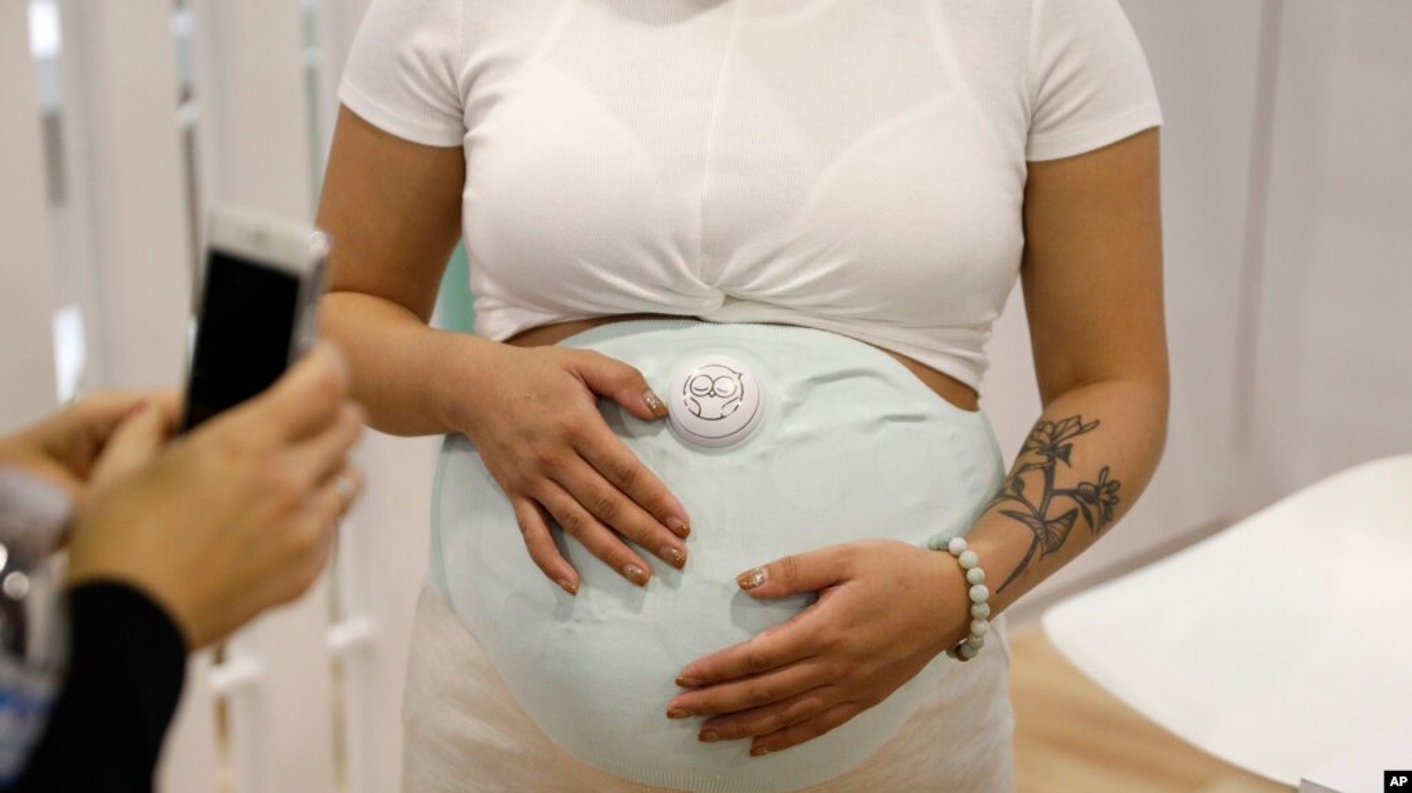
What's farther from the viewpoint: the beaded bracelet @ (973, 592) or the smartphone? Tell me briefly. The beaded bracelet is further away.
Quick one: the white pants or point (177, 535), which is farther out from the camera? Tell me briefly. The white pants.
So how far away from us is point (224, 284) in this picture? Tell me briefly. Its depth is about 3.4 ft.
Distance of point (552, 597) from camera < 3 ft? no
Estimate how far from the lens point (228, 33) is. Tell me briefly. Maybe 6.0 ft.
